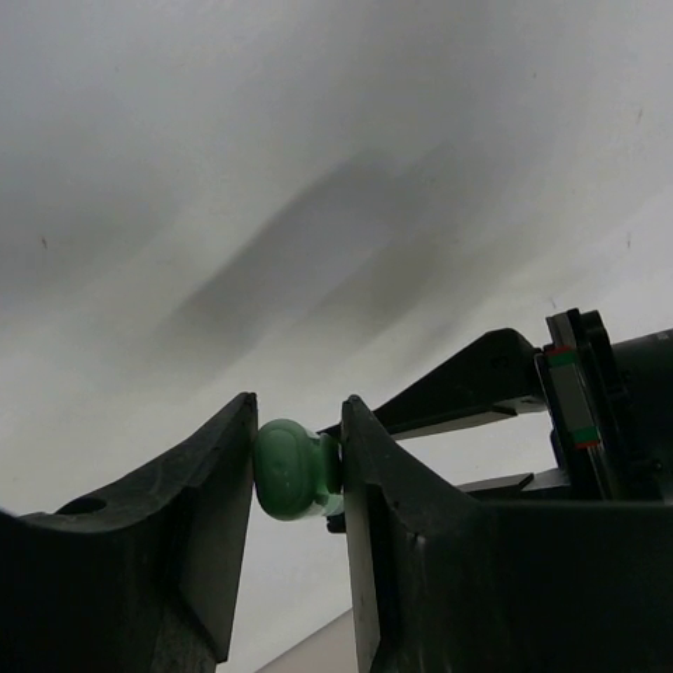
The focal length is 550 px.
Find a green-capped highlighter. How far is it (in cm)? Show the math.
Location: (295, 459)
Endpoints: (293, 422), (300, 517)
Apparent size = sqrt((300 - 293)^2 + (517 - 422)^2) = 95 px
True size: about 2.3 cm
Depth = focal length * true size / apparent size = 550 * 2.3 / 95 = 13.3 cm
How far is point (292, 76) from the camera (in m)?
0.211
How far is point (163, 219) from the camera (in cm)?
23.0
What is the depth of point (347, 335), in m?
0.328
